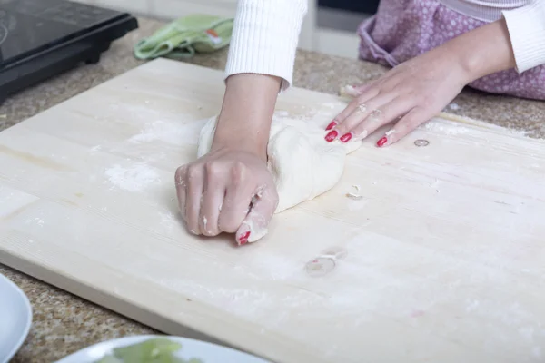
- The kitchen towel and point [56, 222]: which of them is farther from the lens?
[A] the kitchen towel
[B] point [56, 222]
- [A] the kitchen towel
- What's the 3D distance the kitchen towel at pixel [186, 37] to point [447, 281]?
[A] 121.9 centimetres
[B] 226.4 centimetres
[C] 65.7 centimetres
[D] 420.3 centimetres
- [C] 65.7 centimetres
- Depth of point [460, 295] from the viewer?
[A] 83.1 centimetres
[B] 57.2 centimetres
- [A] 83.1 centimetres
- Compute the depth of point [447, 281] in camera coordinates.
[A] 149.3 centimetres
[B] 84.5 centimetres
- [B] 84.5 centimetres
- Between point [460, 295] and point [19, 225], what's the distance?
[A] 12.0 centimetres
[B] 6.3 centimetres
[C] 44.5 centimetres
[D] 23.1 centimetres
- [C] 44.5 centimetres
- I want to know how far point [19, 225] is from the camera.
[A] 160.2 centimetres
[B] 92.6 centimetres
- [B] 92.6 centimetres
